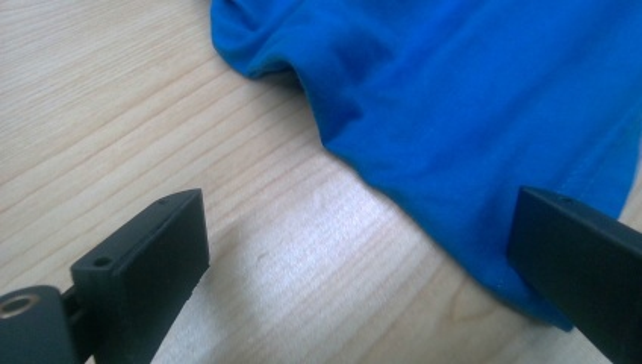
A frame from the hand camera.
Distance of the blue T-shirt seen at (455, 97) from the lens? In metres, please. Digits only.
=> 0.123
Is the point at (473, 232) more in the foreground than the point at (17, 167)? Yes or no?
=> yes
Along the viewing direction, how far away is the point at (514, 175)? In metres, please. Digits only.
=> 0.105
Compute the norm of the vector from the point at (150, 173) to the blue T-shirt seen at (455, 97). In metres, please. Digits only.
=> 0.116
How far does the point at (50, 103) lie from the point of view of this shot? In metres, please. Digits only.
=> 0.135
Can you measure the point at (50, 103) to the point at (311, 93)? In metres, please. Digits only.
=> 0.115
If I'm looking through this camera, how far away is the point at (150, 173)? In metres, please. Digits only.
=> 0.119
